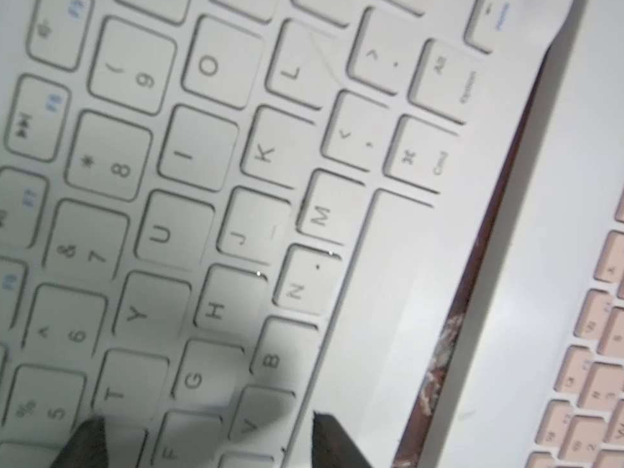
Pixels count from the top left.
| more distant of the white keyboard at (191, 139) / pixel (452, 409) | pixel (452, 409) |
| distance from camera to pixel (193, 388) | 4 inches |
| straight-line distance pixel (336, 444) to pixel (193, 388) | 1 inch |
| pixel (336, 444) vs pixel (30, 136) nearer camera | pixel (30, 136) |
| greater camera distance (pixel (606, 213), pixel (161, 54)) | pixel (606, 213) |
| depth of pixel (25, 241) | 3 inches |
